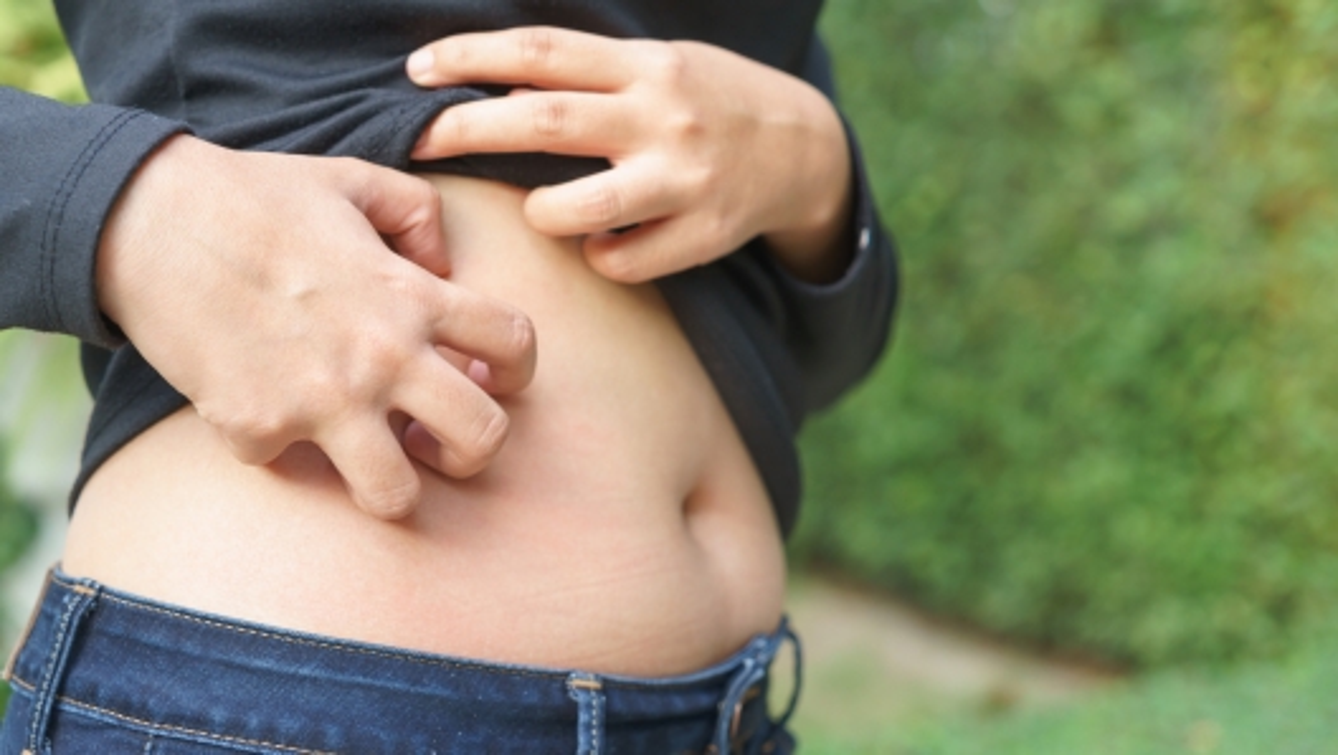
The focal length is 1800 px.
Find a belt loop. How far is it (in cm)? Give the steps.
Location: (799, 672)
Opposite edges: (781, 728), (789, 624)
Size in the image = sqrt((789 - 781)^2 + (728 - 624)^2) = 104 px
True size: about 4.7 cm
Depth = focal length * true size / size in the image = 1800 * 4.7 / 104 = 81.3 cm
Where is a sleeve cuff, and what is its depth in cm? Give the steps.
Location: (92, 214)
Opposite edges: (62, 330), (125, 110)
Size in the image = sqrt((125 - 62)^2 + (330 - 110)^2) = 229 px
True size: about 7.8 cm
Depth = focal length * true size / size in the image = 1800 * 7.8 / 229 = 61.3 cm
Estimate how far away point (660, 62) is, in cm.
72.2
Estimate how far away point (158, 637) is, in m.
0.63
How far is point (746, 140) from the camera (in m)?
0.75
